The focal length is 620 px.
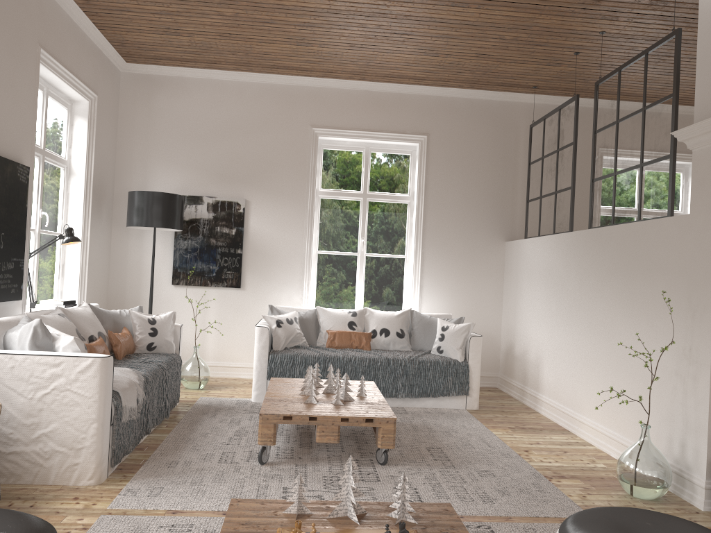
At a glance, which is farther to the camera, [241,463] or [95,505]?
[241,463]

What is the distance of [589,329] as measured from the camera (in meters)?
4.49

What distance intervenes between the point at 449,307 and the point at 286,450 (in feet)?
10.1

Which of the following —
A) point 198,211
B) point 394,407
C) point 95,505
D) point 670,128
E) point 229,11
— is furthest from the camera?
point 198,211

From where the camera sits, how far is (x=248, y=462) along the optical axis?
11.5 feet

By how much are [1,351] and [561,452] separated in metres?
3.37

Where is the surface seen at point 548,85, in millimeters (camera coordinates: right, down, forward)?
(1932, -1807, 6150)

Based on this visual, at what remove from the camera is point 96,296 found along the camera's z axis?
5.82 meters

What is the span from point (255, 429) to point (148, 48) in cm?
365

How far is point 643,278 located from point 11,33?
4.28 metres

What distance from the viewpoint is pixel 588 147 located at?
6576 mm

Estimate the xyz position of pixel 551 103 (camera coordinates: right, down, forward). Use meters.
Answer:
(2.08, -1.74, 6.53)

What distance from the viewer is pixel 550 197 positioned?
5666 mm

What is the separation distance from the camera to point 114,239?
6.16 m

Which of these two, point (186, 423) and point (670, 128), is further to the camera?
point (186, 423)

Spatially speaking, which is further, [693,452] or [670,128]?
[670,128]

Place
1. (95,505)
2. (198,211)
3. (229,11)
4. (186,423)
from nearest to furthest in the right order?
(95,505)
(186,423)
(229,11)
(198,211)

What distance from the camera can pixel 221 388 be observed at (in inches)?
223

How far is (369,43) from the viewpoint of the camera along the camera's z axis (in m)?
5.27

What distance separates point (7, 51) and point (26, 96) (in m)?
0.35

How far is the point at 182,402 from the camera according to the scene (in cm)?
500

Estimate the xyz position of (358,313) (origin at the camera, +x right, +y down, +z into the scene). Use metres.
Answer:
(0.03, 0.44, 5.73)

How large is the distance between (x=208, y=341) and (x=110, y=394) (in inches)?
122
